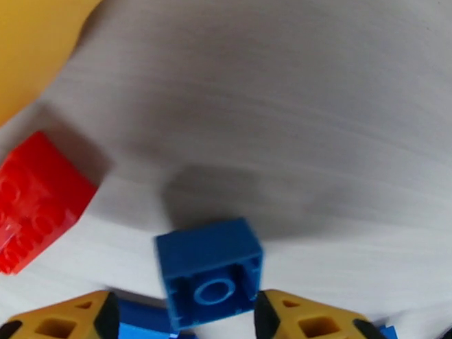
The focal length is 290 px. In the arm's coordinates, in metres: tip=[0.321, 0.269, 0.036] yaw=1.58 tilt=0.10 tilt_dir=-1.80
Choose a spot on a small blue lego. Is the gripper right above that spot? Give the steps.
Small blue lego: pixel (211, 274)
Spot straight below the gripper: (198, 302)
Offset right in the image ≈ 0.004 m
Offset up in the image ≈ 0.013 m
Image right, in the arm's axes = (cos(yaw), sin(yaw)) = (cos(1.58), sin(1.58)) = (-0.009, 1.000)
Image up, in the arm's axes = (-sin(yaw), cos(yaw)) = (-1.000, -0.009)
Move = offset right × image right + offset up × image up = 0.004 × (-0.009, 1.000) + 0.013 × (-1.000, -0.009) = (-0.013, 0.004) m
Goal = tip + move = (0.321, 0.269) + (-0.013, 0.004) = (0.308, 0.273) m
Length of the move = √((-0.013)² + 0.004²) = 0.014 m
Lined up (within 0.02 m)? 0.014 < 0.02, so yes
